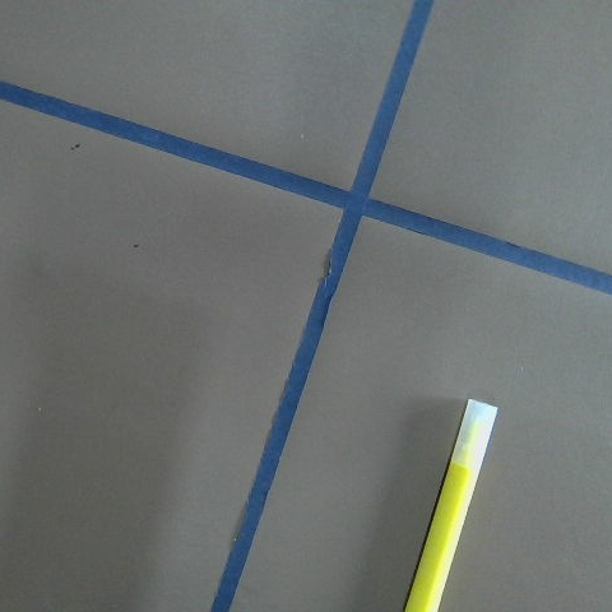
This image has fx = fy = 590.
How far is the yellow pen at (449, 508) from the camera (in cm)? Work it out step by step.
Real size ≈ 1.6 cm
Endpoints: (436, 504), (466, 513)
Size in the image = √((466 − 436)² + (513 − 504)²) = 31 px
Distance from the camera = focal length × real size / size in the image = 590 × 1.6 / 31 = 30.5 cm
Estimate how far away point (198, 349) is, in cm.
33.2
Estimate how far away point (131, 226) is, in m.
0.332
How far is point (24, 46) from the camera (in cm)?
33.3
